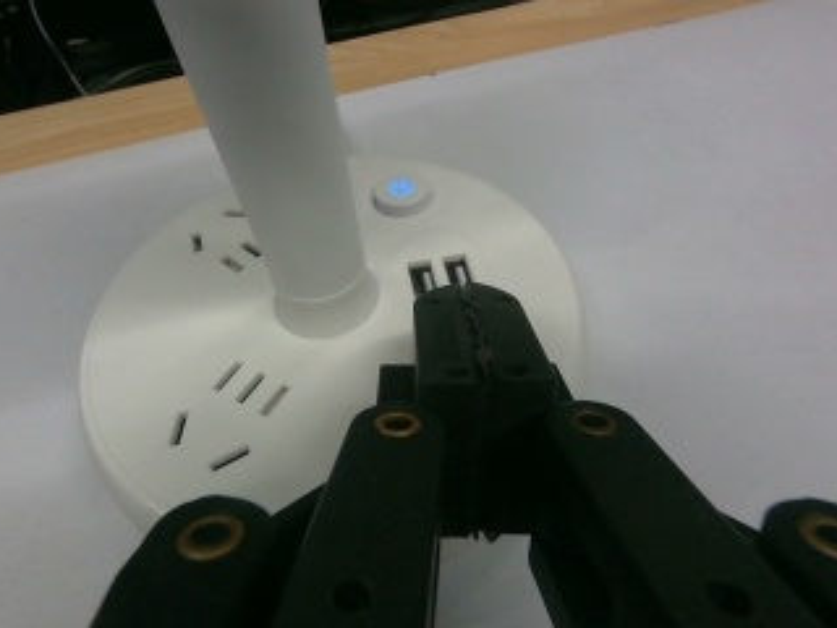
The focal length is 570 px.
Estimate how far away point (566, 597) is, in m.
0.070
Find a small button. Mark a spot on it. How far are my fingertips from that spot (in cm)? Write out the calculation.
Where the fingertips would meet: at (456, 352), depth ≈ 11.4 cm
Small button: at (401, 192), depth ≈ 15.2 cm
Forward = object depth - fingertip depth = 15.2 - 11.4 = 3.8 cm
Right of the fingertips ≈ -1.1 cm
Down from the fingertips ≈ -4.0 cm
Straight-line distance = √(forward² + right² + down²) = √(3.8² + (-1.1)² + (-4.0)²) = 5.6 cm
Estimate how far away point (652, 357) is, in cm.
15.2
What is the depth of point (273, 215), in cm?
10.4
